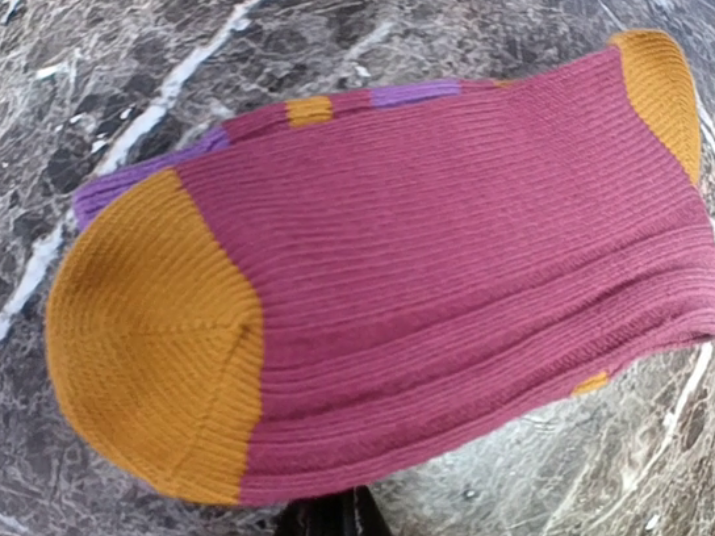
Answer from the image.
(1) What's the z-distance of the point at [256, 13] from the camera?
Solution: about 108 mm
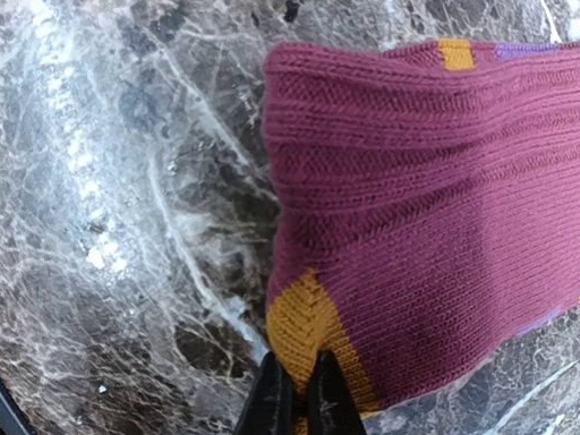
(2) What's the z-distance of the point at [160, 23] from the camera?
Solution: about 71 mm
